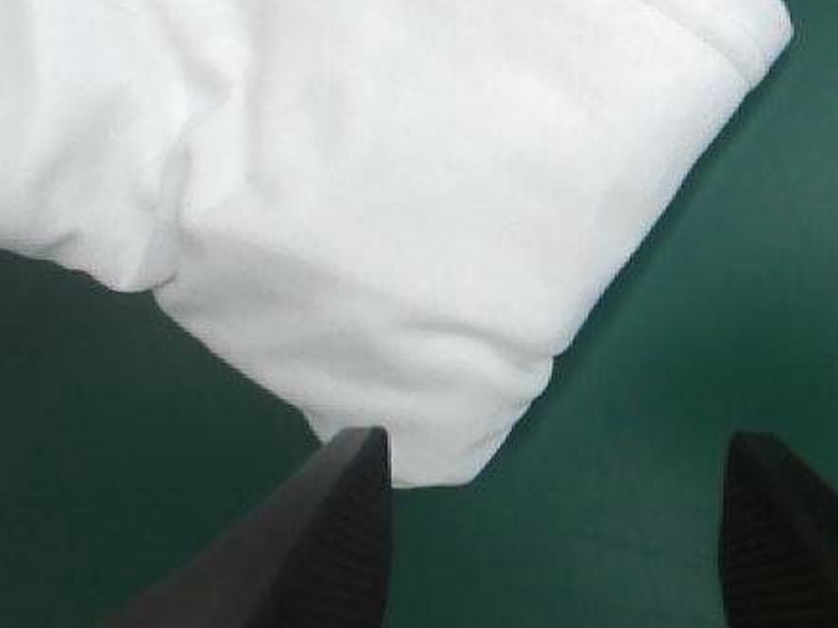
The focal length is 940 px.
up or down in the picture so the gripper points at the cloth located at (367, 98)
Up
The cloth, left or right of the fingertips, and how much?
Left: 43 mm
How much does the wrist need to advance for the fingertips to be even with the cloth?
~117 mm
